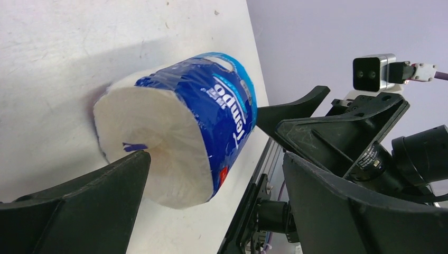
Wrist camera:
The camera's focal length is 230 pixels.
Query: Is the plastic-wrapped blue-and-white roll located on the left relative to the gripper in this image? (Y/N)
Result: Y
Query: Estimate depth: the plastic-wrapped blue-and-white roll.
Result: about 139 millimetres
